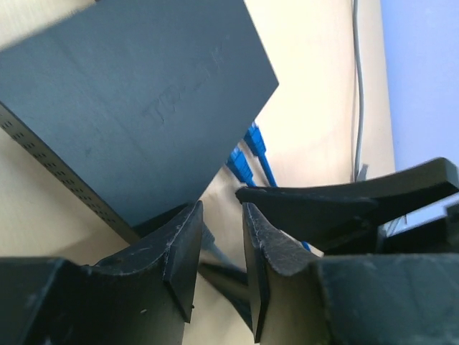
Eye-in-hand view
Say the depth of the flat dark grey switch box located at (x=143, y=108).
(A) 12.3 cm
(B) 2.9 cm
(C) 6.0 cm
Answer: (A) 12.3 cm
Would lining up on the flat dark grey switch box located at (x=143, y=108) mean heading right?
(A) Yes
(B) No
Answer: (B) No
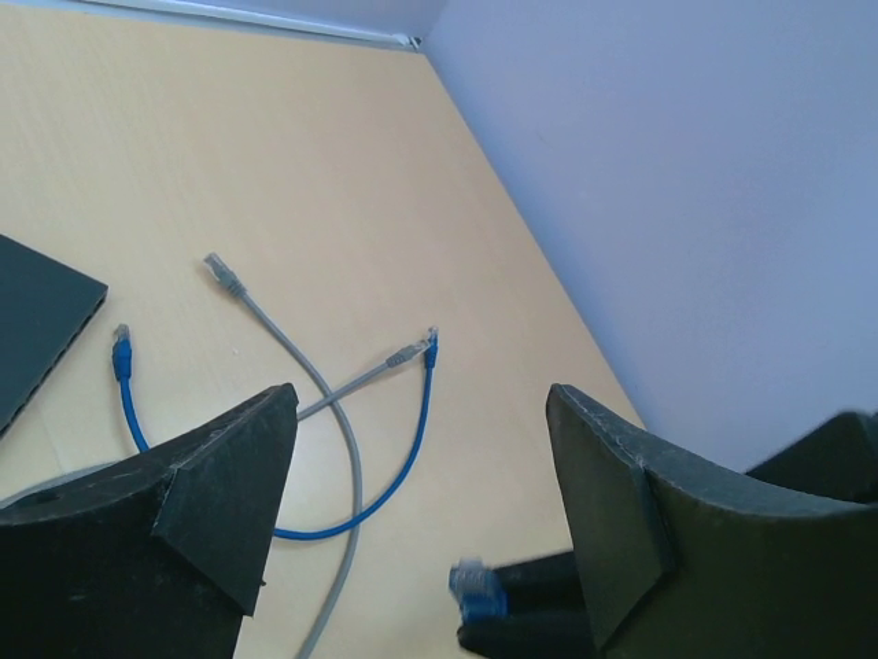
Say the depth of the held plug.
(A) 4.4 cm
(B) 8.1 cm
(C) 15.2 cm
Answer: (C) 15.2 cm
Would lining up on the held plug mean heading right?
(A) No
(B) Yes
Answer: (B) Yes
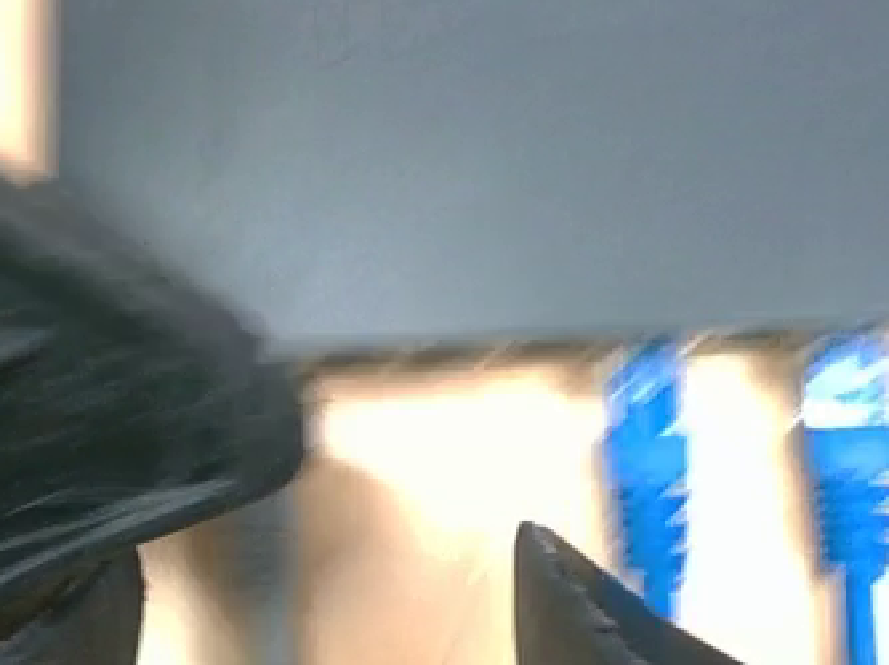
Say the depth of the grey plug located at (x=272, y=575).
(A) 16.8 cm
(B) 31.6 cm
Answer: (A) 16.8 cm
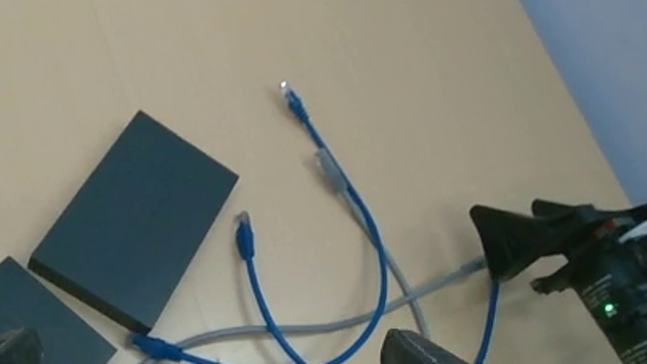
Say the depth of the blue plug located at (x=154, y=347).
(A) 45.1 cm
(B) 22.0 cm
Answer: (A) 45.1 cm
